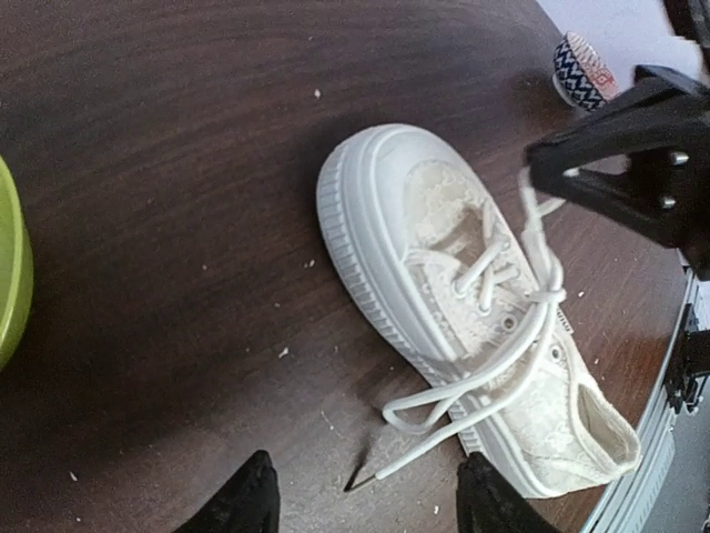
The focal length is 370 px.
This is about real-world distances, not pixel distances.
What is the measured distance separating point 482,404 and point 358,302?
8.0cm

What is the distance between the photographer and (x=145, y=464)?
5.28 inches

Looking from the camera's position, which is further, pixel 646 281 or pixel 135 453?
pixel 646 281

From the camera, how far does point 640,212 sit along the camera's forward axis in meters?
0.13

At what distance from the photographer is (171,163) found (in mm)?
169

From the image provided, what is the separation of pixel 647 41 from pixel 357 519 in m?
0.73

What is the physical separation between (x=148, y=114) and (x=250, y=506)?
0.632 feet

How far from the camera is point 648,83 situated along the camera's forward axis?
0.12 metres

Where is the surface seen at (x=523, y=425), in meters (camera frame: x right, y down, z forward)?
(0.078, 0.073, 0.164)

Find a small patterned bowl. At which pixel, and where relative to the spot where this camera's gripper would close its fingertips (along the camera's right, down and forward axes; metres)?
[582,69], offset (0.235, -0.279, 0.221)

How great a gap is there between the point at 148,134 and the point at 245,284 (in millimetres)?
98

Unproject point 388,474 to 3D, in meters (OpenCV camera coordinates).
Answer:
(0.013, 0.107, 0.184)

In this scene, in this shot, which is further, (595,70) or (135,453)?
(595,70)

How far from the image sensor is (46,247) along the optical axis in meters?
0.13

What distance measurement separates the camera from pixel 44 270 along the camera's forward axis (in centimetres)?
13.0

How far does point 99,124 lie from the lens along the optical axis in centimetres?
15.3

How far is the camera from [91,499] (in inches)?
4.62

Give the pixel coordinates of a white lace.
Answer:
(536, 239)

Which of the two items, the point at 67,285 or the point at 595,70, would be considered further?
the point at 595,70
